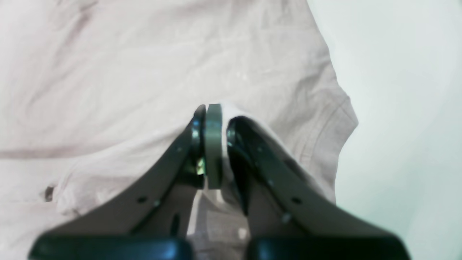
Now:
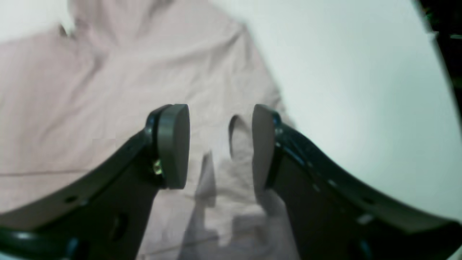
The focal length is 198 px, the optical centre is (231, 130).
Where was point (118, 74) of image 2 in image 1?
[112, 27]
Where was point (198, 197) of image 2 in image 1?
hidden
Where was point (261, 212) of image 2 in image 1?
hidden
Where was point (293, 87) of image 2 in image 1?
[346, 47]
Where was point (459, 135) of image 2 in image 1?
out of view
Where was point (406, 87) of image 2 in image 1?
out of view
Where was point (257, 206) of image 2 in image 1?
hidden
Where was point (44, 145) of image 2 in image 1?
[31, 118]
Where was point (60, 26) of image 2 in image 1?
out of view
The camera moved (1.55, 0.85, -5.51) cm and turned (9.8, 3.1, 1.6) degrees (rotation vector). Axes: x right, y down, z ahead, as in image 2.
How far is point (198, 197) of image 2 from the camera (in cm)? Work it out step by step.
Same point in image 1: hidden, so can't triangulate
Estimated depth: about 22.1 cm
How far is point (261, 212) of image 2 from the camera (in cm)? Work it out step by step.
Same point in image 1: hidden, so can't triangulate
Estimated depth: about 21.1 cm
